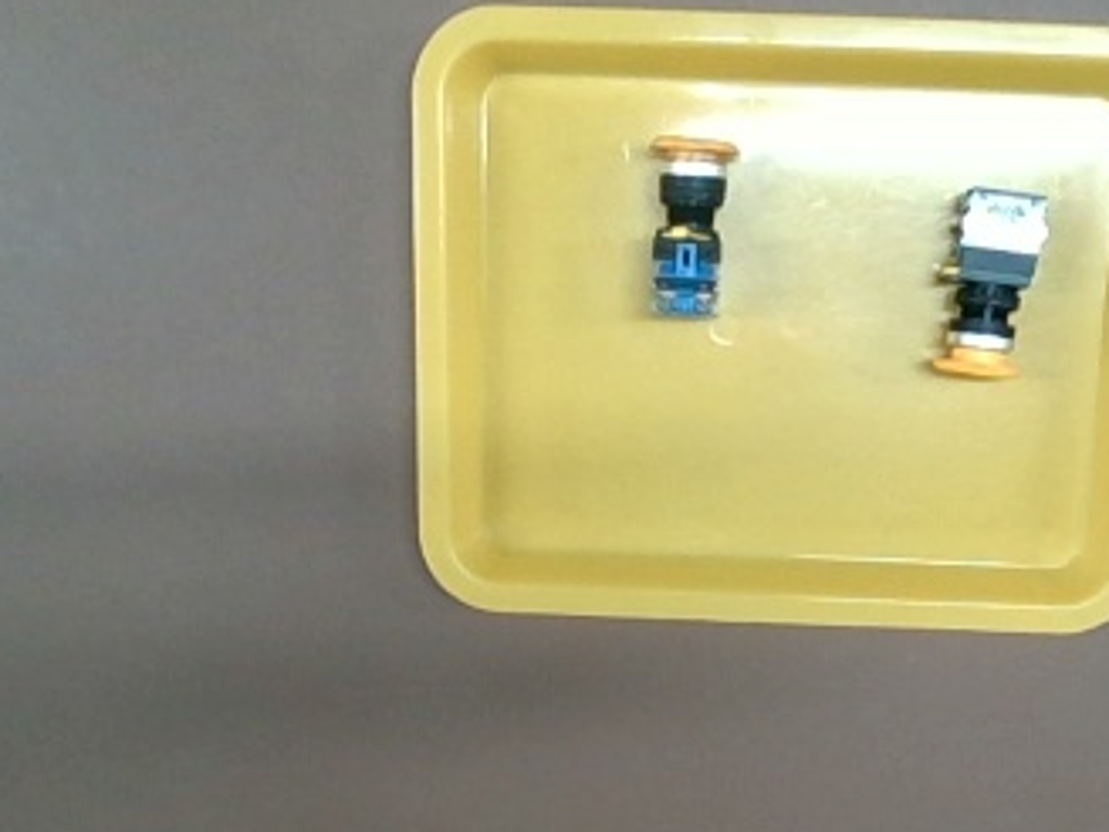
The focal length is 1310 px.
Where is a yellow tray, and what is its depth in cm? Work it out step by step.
Position in the image: (765, 461)
Opposite edges: (784, 619), (806, 17)
Apparent size = √((806 − 784)² + (619 − 17)²) = 602 px
Physical size ≈ 26.2 cm
Depth = focal length × physical size / apparent size = 1310 × 26.2 / 602 = 57.0 cm
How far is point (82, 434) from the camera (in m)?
0.62
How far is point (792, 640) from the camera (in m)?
0.63
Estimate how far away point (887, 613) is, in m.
0.60
